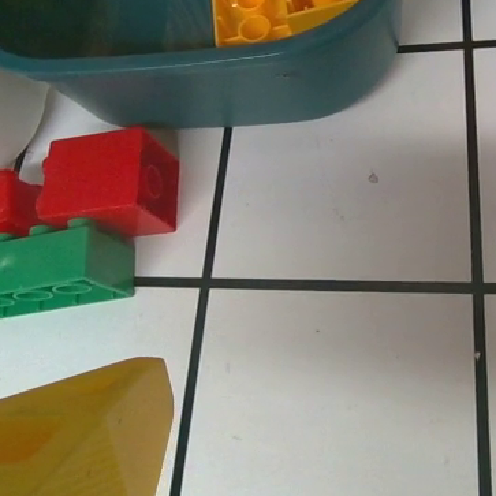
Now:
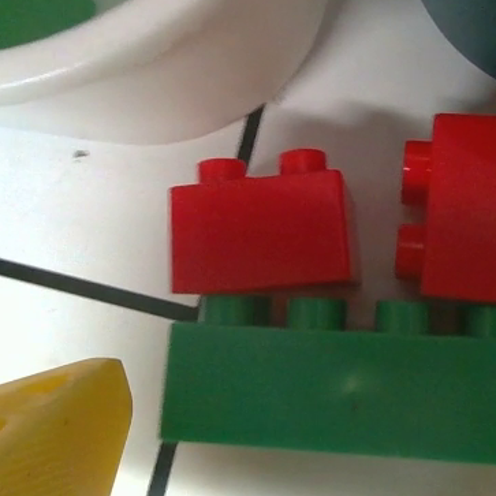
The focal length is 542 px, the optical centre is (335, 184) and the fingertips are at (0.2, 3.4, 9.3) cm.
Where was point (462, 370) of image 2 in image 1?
[50, 245]
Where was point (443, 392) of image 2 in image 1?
[41, 256]
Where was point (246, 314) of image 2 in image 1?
out of view
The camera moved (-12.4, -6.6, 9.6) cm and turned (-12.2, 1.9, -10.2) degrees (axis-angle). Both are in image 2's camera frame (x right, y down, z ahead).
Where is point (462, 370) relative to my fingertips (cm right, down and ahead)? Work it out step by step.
In image 1: (50, 245)
Lens distortion: small
Corrected for the turn = (50, 245) rotated by (12.2, -1.9, 10.2) degrees = (28, 75)
Shift in x = 28 - 462 = -434 px
Pixels from centre = 28 - 335 = -307 px
Depth = (focal length * move right - pixels from centre * move ahead) / shift = (542 * (-12.4) - (-307) * 9.6) / (-434) = (-6720.8 - (-2947.2)) / (-434) = -3773.6 / (-434) = 8.7 cm
Right of the camera = (x - centre x) * depth / focal length = (462 - 335) * 8.7 / 542 = 2.0 cm
Down from the camera = (y - centre y) * depth / focal length = (370 - 184) * 8.7 / 542 = 3.0 cm
Offset = (right, down, depth) - fingertips = (2.0, 3.0, 8.7) - (0.2, 3.4, 9.3) = (1.8, -0.4, -0.6) cm
Between the fingers? yes
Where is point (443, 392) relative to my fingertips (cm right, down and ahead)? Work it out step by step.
In image 1: (41, 256)
Lens distortion: small
Corrected for the turn = (41, 256) rotated by (12.2, -1.9, 10.2) degrees = (18, 85)
Shift in x = 18 - 443 = -425 px
Pixels from centre = 18 - 335 = -317 px
Depth = (focal length * move right - pixels from centre * move ahead) / shift = (542 * (-12.4) - (-317) * 9.6) / (-425) = (-6720.8 - (-3043.2)) / (-425) = -3677.6 / (-425) = 8.7 cm
Right of the camera = (x - centre x) * depth / focal length = (443 - 335) * 8.7 / 542 = 1.7 cm
Down from the camera = (y - centre y) * depth / focal length = (392 - 184) * 8.7 / 542 = 3.3 cm
Offset = (right, down, depth) - fingertips = (1.7, 3.3, 8.7) - (0.2, 3.4, 9.3) = (1.5, -0.1, -0.6) cm
Between the fingers? yes
